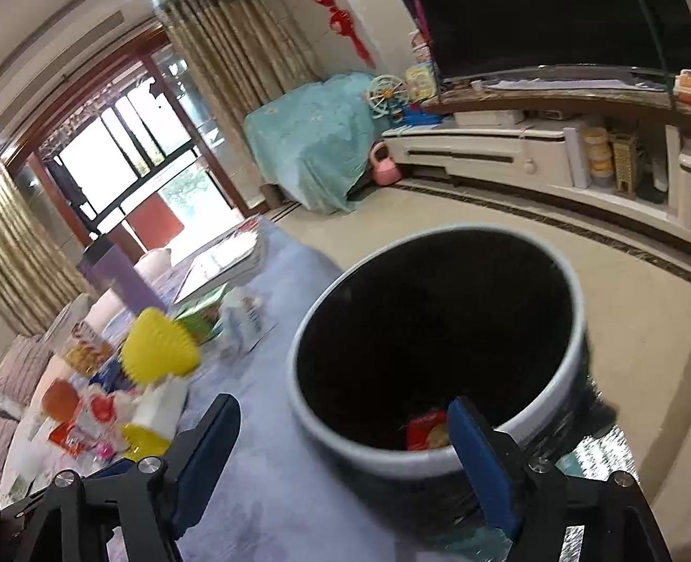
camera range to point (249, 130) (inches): 86
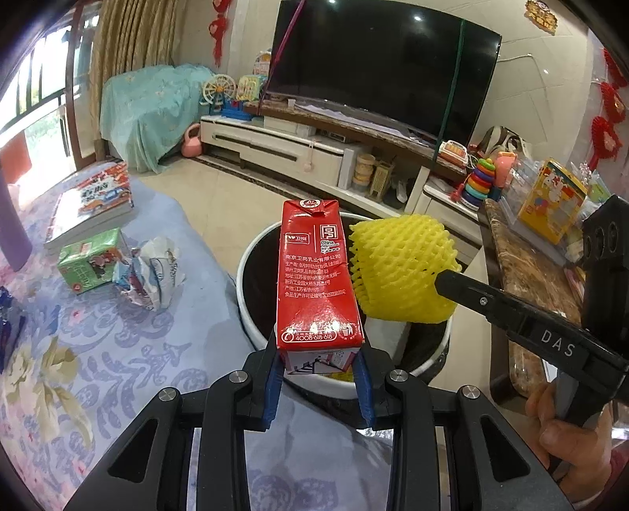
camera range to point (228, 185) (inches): 49
